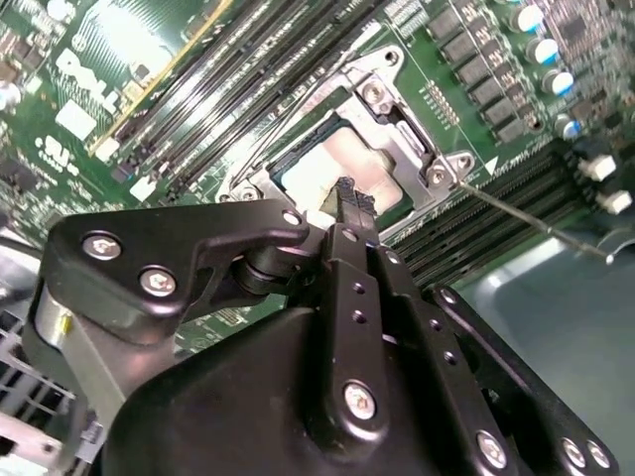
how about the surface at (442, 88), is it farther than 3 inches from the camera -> yes
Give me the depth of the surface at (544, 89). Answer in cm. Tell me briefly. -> Measured from the camera, the surface at (544, 89) is 15.6 centimetres away.
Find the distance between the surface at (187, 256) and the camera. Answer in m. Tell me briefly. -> Seen from the camera, the surface at (187, 256) lies at a depth of 0.079 metres.
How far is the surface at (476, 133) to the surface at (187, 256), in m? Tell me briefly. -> The surface at (476, 133) and the surface at (187, 256) are 0.137 metres apart.
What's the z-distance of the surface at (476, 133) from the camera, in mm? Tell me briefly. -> Relative to the camera, the surface at (476, 133) sits at a depth of 167 millimetres.
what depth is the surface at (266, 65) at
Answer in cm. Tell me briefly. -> Measured from the camera, the surface at (266, 65) is 15.1 centimetres away.
